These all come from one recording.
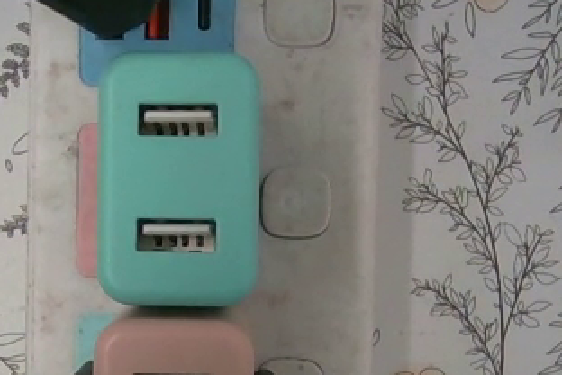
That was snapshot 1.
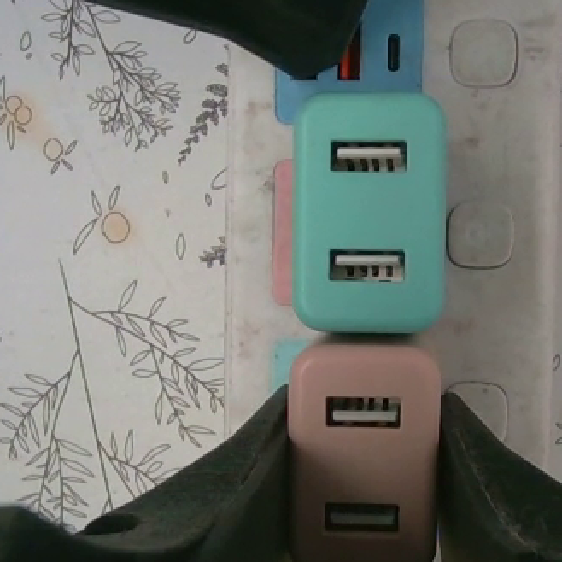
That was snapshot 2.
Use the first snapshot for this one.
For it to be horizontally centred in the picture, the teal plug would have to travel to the right.
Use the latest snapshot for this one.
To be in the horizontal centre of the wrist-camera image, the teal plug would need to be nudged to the left.
